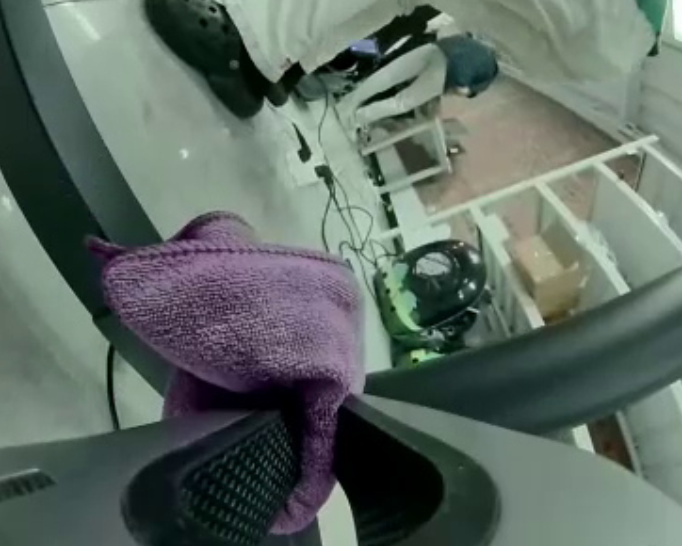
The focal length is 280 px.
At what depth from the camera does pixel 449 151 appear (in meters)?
2.710

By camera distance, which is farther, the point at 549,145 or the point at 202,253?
the point at 549,145

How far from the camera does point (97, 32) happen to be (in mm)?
196

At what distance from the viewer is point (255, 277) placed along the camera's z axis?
92 millimetres

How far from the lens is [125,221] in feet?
0.324

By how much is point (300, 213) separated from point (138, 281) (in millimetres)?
558

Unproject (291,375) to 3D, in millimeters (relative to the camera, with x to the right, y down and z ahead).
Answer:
(-16, 33, 90)

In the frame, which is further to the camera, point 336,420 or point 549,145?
point 549,145

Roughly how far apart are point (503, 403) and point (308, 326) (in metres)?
0.085

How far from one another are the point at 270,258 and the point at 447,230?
241.8 centimetres

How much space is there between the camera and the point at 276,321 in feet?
0.298

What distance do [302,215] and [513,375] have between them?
1.875 feet

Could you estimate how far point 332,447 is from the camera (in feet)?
0.324

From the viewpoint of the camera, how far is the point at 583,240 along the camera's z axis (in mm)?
1113

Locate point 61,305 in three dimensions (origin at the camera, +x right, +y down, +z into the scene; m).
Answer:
(-0.192, 0.026, 0.147)

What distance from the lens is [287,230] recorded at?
52.7 cm

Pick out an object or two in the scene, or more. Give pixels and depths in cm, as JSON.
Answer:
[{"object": "cloth", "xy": [232, 315], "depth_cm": 8.6}]

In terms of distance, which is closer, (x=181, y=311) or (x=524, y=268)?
(x=181, y=311)
